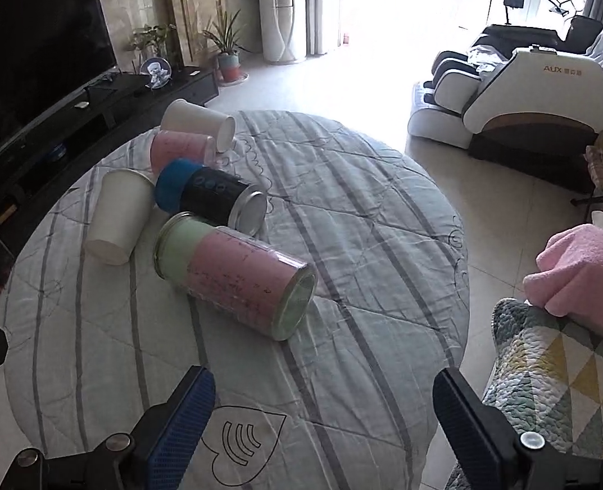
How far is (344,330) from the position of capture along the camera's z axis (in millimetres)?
283

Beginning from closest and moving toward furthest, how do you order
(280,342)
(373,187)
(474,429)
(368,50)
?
(474,429)
(280,342)
(373,187)
(368,50)

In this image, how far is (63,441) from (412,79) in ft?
8.841

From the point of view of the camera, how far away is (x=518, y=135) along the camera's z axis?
139.5 centimetres

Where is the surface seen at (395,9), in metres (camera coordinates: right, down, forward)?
(0.798, -2.177, 2.540)

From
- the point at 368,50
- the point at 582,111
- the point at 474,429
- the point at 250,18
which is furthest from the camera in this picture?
the point at 368,50

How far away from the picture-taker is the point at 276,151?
1.479ft

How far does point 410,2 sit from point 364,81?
45.43 inches

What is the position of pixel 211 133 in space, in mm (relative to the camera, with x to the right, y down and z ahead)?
(-117, -145, 421)

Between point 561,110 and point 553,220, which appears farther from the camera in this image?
point 553,220

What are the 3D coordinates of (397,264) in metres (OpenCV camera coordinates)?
(0.091, 0.018, 0.323)

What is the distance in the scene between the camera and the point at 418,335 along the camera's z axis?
277mm

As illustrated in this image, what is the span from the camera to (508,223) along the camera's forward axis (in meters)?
1.328

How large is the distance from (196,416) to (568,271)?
0.738 meters

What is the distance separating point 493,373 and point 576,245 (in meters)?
0.383

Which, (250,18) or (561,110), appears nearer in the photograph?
(561,110)

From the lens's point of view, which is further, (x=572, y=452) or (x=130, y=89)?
(x=130, y=89)

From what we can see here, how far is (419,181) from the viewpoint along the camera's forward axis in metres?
0.404

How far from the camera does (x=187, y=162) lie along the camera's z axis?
1.165ft

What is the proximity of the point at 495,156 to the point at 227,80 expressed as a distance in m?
1.824

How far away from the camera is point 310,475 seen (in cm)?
20.7

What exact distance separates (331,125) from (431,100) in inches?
56.26

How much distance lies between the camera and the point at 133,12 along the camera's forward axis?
160.1 cm
